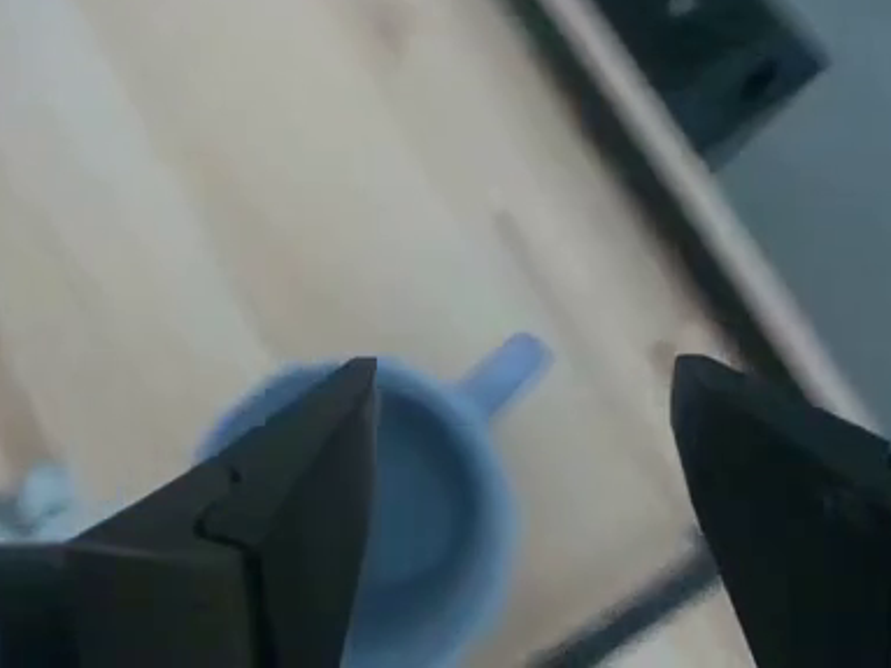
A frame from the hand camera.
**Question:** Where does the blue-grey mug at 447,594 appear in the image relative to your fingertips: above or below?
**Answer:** Below

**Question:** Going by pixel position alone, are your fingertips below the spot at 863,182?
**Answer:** Yes

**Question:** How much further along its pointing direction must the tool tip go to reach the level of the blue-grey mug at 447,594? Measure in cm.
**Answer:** 6.5 centimeters

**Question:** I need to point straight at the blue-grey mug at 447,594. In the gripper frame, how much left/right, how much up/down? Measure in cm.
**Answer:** Left 1.2 centimeters, down 10.5 centimeters

